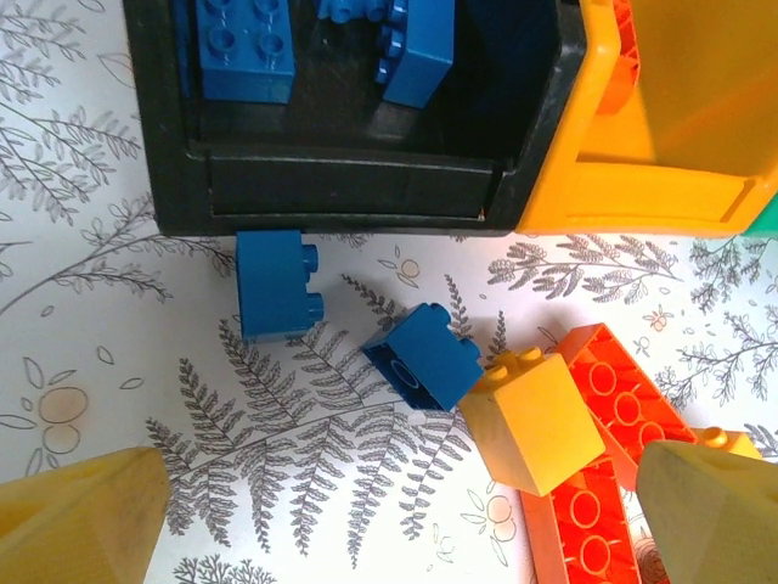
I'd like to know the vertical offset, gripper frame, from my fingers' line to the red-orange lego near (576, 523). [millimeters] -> down: 76
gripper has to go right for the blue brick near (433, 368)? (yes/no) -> Yes
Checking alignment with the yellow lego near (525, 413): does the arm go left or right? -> right
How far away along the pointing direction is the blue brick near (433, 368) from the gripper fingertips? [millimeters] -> 57
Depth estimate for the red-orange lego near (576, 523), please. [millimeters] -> 168
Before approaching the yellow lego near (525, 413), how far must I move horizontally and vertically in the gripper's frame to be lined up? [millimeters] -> right: 43; down: 34
